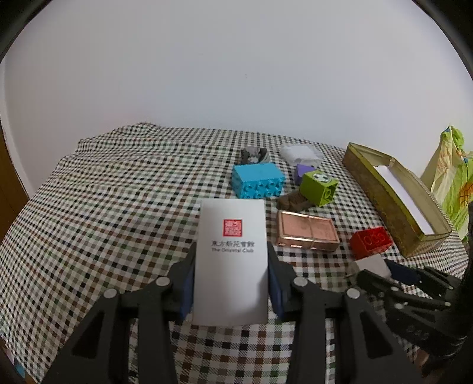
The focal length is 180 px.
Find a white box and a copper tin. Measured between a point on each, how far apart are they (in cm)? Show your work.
White box: pixel (230, 283), depth ~ 9.1 cm
Copper tin: pixel (298, 229), depth ~ 18.1 cm
Gap across the image ~ 7.1 cm
Depth gap = 18.1 - 9.1 = 9.0 cm
Total distance = sqrt(gap across the image**2 + depth gap**2) = sqrt(7.1**2 + 9.0**2) = 11.5 cm
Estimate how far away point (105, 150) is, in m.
0.329
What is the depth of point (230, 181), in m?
0.268
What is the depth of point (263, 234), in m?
0.106
